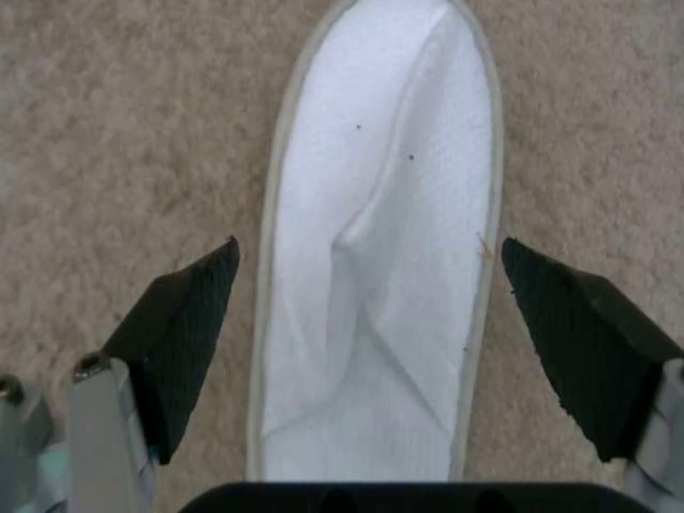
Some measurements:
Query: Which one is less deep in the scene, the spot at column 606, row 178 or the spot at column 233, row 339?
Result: the spot at column 233, row 339
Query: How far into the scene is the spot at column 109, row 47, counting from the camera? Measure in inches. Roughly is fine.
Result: approximately 7 inches
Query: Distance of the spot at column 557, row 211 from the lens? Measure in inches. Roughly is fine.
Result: approximately 7 inches
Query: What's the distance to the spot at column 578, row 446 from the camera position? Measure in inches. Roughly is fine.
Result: approximately 6 inches
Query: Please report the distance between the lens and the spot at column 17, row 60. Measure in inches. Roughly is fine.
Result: approximately 7 inches
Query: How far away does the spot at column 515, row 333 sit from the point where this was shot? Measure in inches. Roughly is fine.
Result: approximately 6 inches
